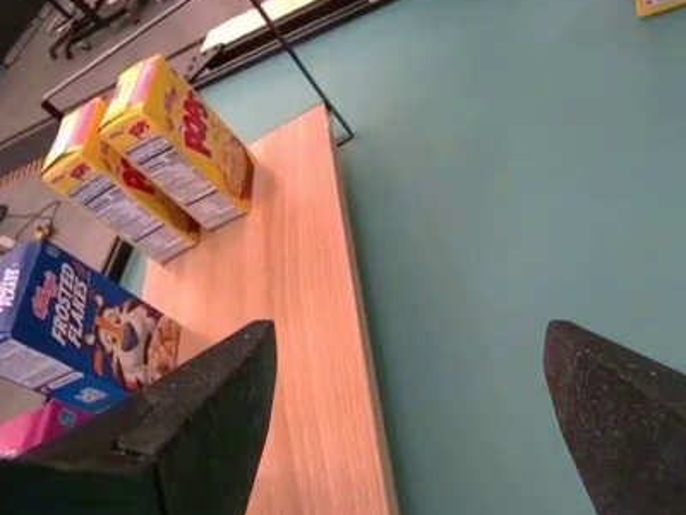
Of the two upright gridlines in a rule-of-thirds overlay, which one, right or left, is more distant from the yellow box at pixel x=95, y=179?
A) right B) left
Answer:
A) right
Would the horizontal pixel coordinate of the centre be larger than that of the yellow box at pixel x=95, y=179?
A) yes B) no
Answer:
A) yes
A crop window starts centred on the image; to move it farther from the pink box at pixel x=35, y=428, should it slide left or right?
A) left B) right
Answer:
B) right
